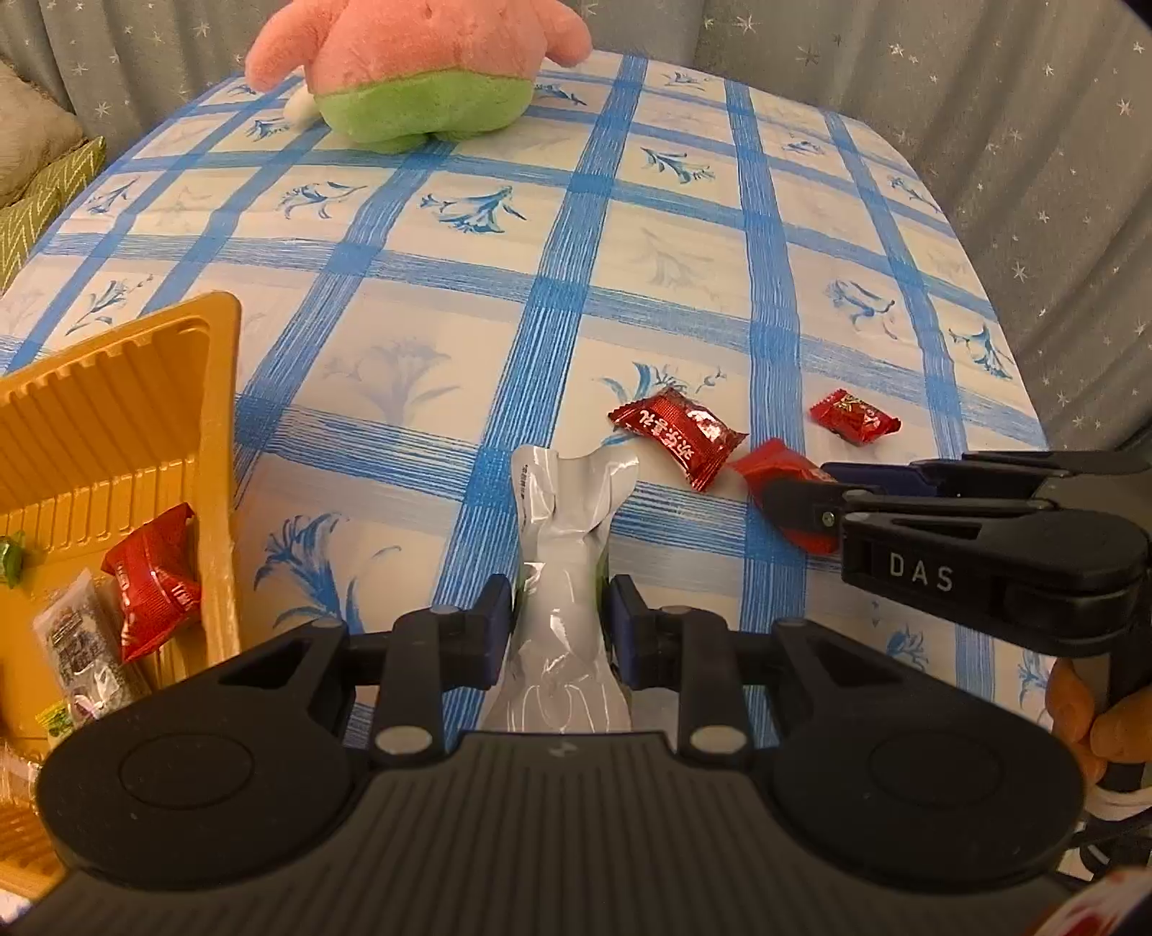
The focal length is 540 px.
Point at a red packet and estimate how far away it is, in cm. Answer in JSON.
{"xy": [842, 414], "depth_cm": 23.6}
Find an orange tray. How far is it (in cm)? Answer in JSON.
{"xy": [117, 427], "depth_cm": 17.6}
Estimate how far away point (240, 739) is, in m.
0.053
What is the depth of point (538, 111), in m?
0.383
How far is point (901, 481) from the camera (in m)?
0.173
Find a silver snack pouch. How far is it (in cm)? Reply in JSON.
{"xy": [558, 684], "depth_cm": 12.7}
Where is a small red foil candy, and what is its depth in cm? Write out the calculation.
Location: (685, 427)
Edge pixels: (639, 400), (723, 464)
Apparent span = √((723 - 639)² + (464 - 400)²) = 106 px
Actual span ≈ 4.5 cm
Depth = focal length × actual span / apparent span = 540 × 4.5 / 106 = 22.9 cm
